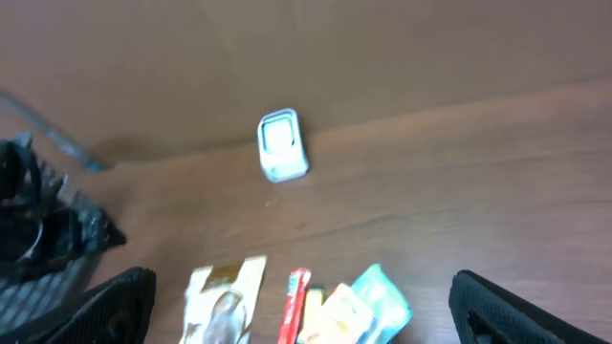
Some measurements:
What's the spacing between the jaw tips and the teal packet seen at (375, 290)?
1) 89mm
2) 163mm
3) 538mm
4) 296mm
4
